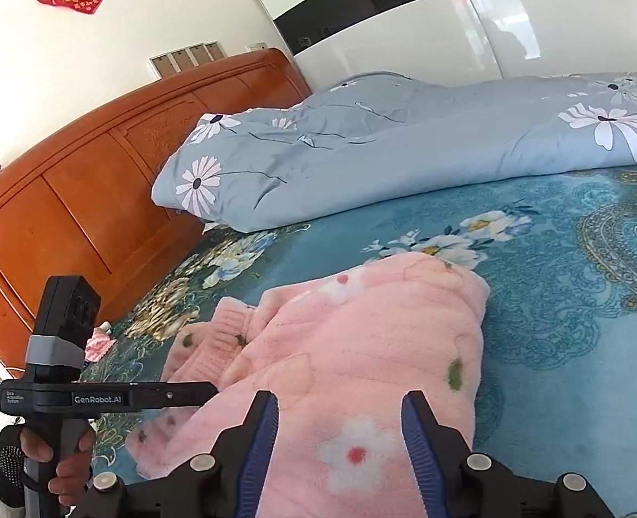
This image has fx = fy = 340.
**Find the depth of the bed seen at <583, 320>. Report lengths in centimetres. Reply in plain English.**
It's roughly 20.4 cm from the lens.

**Depth to point <101, 168>, please. Report lengths in centimetres. Reply in plain English.**
The depth is 83.8 cm.

**Could you tell me how far apart point <263, 82> and point <101, 168> really are in centimetres? Reply in plain English.**
86.7 cm or so.

**Tell me the distance from the camera to point <527, 146>. Report lengths in centimetres. Reply in plain English.**
Its depth is about 42.3 cm.

**Which has the larger distance to the camera, point <412, 406> or point <302, 156>? Reply in plain English.**
Point <302, 156>.

**Estimate the true distance between point <503, 220> and the bed seen at <583, 320>. Report lengths in centimetres. Reply in plain English.**
It's about 19.9 cm.

**Does point <417, 90> sit beyond the 300 cm mark from the camera?**
No.

